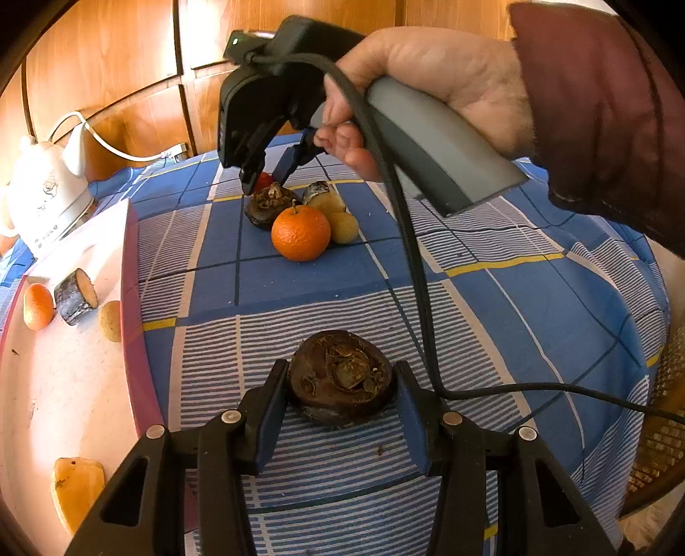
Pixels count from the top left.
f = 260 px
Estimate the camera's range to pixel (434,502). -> about 8.0 cm
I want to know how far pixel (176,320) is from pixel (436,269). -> about 17.7 cm
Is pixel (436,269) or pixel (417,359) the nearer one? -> pixel (417,359)
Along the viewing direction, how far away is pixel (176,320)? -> about 14.1 cm
